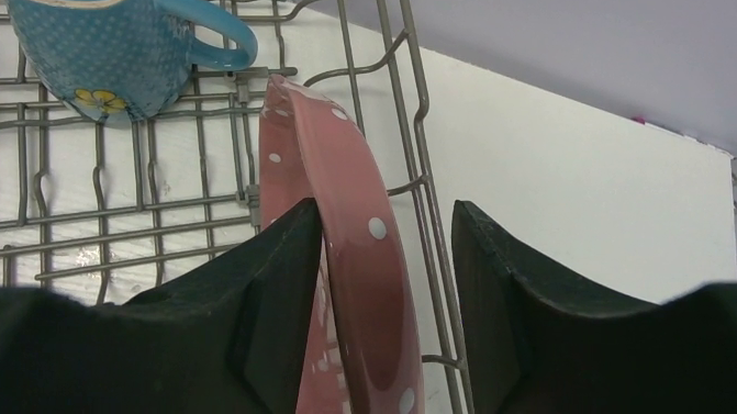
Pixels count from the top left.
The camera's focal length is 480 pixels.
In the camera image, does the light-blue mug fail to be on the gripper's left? no
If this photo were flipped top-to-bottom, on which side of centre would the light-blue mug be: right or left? left
